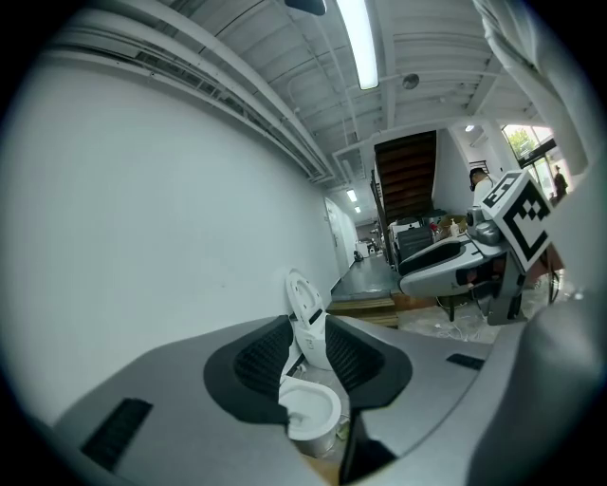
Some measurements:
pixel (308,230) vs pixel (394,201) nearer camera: pixel (308,230)
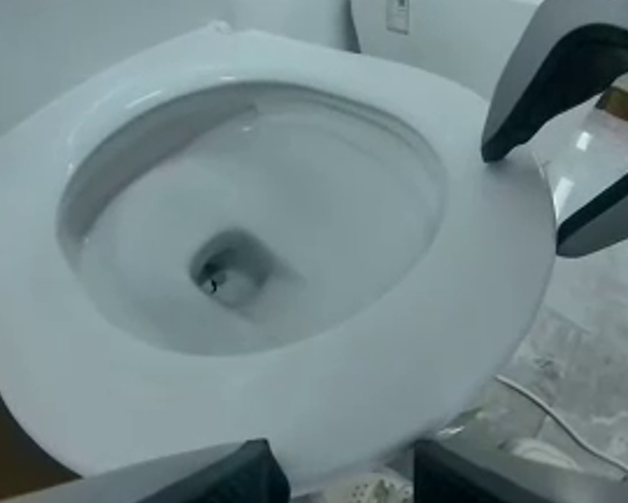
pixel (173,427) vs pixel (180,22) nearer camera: pixel (173,427)
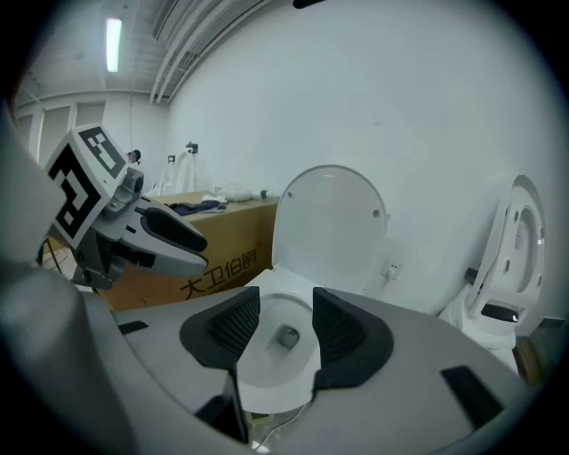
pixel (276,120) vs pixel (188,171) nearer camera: pixel (276,120)
